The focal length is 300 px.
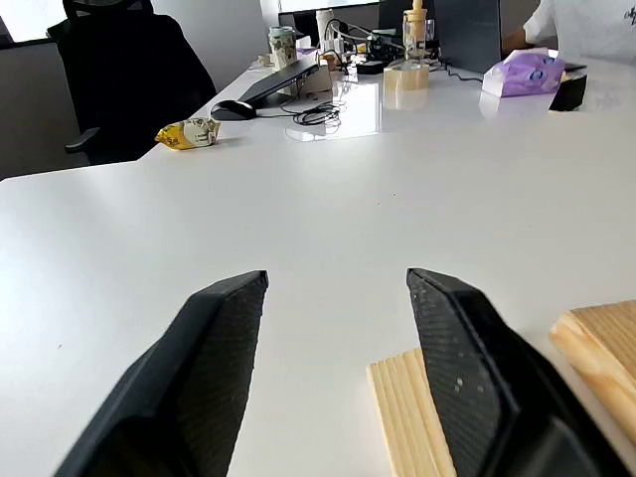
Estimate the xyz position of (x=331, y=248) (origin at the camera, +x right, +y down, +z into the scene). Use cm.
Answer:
(0.4, -0.9, 29.2)

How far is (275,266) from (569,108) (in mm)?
551

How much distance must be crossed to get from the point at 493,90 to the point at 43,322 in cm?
78.0

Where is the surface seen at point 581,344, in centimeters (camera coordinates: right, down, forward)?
(13.9, 4.7, 16.5)

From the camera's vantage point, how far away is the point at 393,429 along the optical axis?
0.152 m

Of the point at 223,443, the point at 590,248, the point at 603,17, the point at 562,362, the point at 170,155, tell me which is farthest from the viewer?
the point at 603,17

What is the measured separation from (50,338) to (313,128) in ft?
1.666

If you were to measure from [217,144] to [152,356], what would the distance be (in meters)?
0.610

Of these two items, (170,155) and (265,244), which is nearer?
(265,244)

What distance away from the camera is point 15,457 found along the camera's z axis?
178 millimetres

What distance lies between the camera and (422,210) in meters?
0.319

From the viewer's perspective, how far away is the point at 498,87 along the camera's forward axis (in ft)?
1.942

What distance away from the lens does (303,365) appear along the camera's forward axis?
198 mm

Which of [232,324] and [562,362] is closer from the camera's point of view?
[232,324]

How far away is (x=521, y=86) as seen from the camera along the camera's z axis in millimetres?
578

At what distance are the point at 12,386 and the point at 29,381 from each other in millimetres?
13

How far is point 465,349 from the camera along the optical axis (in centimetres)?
6.2

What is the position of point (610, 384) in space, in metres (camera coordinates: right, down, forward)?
(0.139, 0.062, 0.147)

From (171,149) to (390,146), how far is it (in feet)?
1.427

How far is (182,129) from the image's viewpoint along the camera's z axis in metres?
0.568

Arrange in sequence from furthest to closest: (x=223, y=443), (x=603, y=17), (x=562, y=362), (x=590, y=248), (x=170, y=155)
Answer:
(x=603, y=17) → (x=170, y=155) → (x=590, y=248) → (x=562, y=362) → (x=223, y=443)

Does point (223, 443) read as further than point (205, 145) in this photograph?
No

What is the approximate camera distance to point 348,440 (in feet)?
0.516
